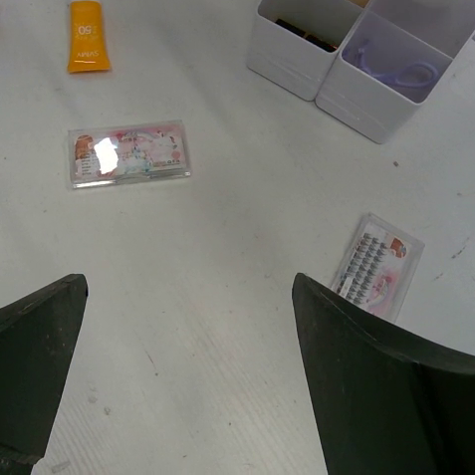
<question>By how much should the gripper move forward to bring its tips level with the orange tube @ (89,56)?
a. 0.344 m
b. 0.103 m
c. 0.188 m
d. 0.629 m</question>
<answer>a</answer>
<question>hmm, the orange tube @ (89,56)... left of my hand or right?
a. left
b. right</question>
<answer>a</answer>
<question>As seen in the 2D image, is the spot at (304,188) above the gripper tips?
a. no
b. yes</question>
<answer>b</answer>
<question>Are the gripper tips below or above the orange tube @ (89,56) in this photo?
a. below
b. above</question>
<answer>a</answer>
